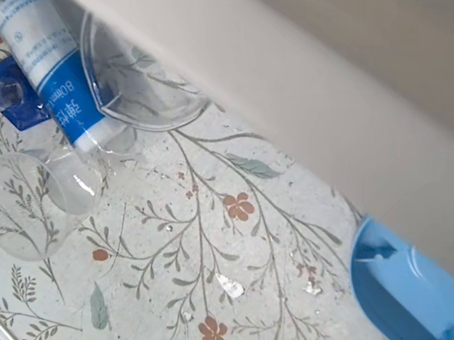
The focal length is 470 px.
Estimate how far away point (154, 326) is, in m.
0.278
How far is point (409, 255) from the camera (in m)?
0.221
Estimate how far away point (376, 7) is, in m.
0.206
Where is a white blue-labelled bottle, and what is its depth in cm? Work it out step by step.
Position in the image: (25, 13)
Edges: (23, 71), (74, 39)
Apparent size = sqrt((74 - 23)^2 + (71 - 39)^2) = 60 px
Actual size ≈ 3.0 cm
Distance = focal length * actual size / apparent size = 470 * 3.0 / 60 = 23.5 cm
